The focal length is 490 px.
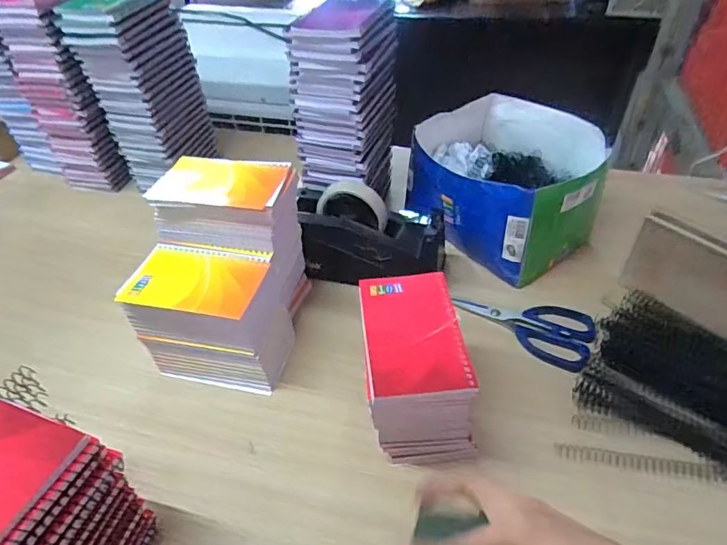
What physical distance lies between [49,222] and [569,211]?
755 millimetres

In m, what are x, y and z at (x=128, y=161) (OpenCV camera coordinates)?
(-0.386, -0.183, 0.808)

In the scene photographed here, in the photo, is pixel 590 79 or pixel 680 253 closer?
pixel 680 253

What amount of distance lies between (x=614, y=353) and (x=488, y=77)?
209.6cm

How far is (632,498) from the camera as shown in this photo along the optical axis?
0.44 metres

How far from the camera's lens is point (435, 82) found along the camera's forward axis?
236.3 centimetres

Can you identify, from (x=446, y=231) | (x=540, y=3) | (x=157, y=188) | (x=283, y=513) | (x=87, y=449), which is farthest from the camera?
(x=540, y=3)

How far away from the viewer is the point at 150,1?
66.8 cm

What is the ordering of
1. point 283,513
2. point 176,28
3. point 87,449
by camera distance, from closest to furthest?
point 87,449 < point 283,513 < point 176,28

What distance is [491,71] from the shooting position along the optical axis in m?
2.31

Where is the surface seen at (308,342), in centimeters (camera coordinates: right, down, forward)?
(-6.3, 8.1, 56.3)

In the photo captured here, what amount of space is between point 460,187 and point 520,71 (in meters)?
1.96

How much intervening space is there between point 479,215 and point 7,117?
807mm

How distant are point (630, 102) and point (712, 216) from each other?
5.439ft

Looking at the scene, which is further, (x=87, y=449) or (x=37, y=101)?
(x=37, y=101)

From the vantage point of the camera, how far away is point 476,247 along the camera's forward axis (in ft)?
2.06

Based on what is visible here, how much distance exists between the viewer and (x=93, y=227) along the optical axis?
2.513 ft

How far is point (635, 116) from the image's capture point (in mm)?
1927

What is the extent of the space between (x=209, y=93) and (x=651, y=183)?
79.7 centimetres

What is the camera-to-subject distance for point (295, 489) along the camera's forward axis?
0.45 m

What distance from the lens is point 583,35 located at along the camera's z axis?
6.853 ft

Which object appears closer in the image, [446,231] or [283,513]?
[283,513]

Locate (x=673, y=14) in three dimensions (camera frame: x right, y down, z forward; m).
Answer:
(1.088, -0.905, 1.721)
